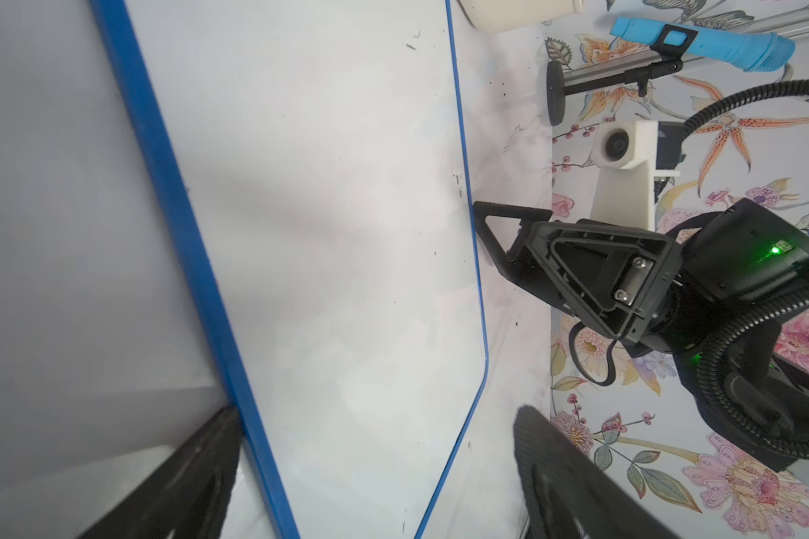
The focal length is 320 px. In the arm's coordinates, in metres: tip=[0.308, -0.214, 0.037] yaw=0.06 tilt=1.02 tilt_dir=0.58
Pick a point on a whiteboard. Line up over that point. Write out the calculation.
Whiteboard: pixel (321, 212)
Spot straight below the gripper: (299, 393)
Error right in the picture ≈ 0.011 m
Error up in the picture ≈ 0.060 m
Picture right, in the arm's axes = (cos(yaw), sin(yaw)) = (cos(0.06), sin(0.06)) = (0.998, 0.060)
Picture up, in the arm's axes = (-sin(yaw), cos(yaw)) = (-0.060, 0.998)
Move = error right × picture right + error up × picture up = 0.011 × (0.998, 0.060) + 0.060 × (-0.060, 0.998) = (0.007, 0.061) m
Target = tip + move = (0.308, -0.214) + (0.007, 0.061) = (0.315, -0.153) m
Distance to move = √(0.007² + 0.061²) = 0.061 m
Lined up to begin with (within 0.02 m)? 0.061 ≥ 0.02, so no
